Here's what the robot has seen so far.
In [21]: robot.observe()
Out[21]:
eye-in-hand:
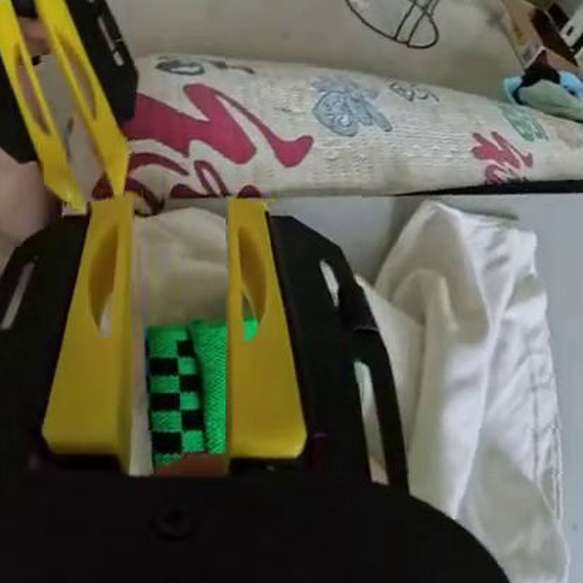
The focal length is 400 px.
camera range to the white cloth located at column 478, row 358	11 inches
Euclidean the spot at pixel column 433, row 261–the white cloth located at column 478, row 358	3 inches
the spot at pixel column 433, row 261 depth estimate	12 inches
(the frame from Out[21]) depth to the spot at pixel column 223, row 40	40 inches
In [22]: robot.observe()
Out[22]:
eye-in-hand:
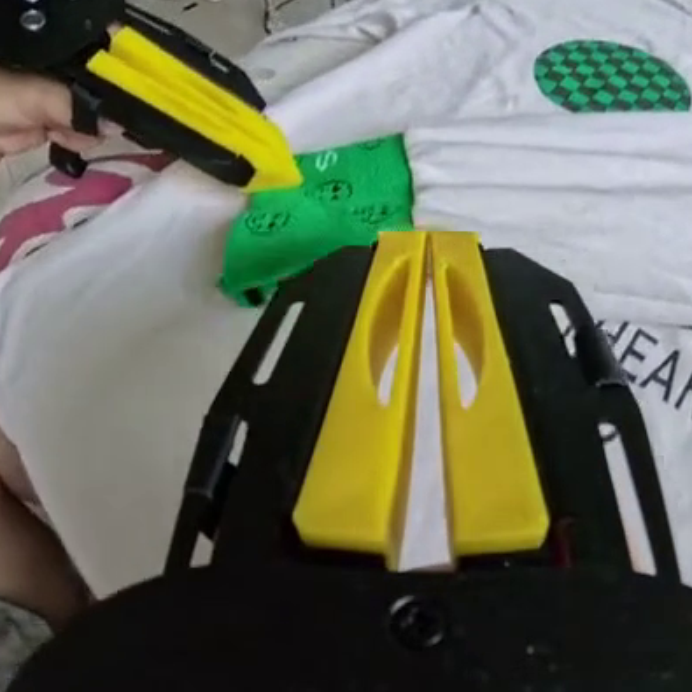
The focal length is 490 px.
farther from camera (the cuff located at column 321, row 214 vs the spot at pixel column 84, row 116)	the cuff located at column 321, row 214
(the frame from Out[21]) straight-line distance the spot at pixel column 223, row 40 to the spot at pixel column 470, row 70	38 inches
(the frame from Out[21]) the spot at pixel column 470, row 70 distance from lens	53 inches
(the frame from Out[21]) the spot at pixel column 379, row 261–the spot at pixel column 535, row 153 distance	12 inches
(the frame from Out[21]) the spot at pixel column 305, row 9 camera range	46 inches
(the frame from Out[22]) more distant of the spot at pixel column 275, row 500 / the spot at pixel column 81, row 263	the spot at pixel column 81, row 263
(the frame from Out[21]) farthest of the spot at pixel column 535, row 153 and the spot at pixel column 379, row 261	the spot at pixel column 535, row 153
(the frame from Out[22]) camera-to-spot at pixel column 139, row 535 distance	8 inches
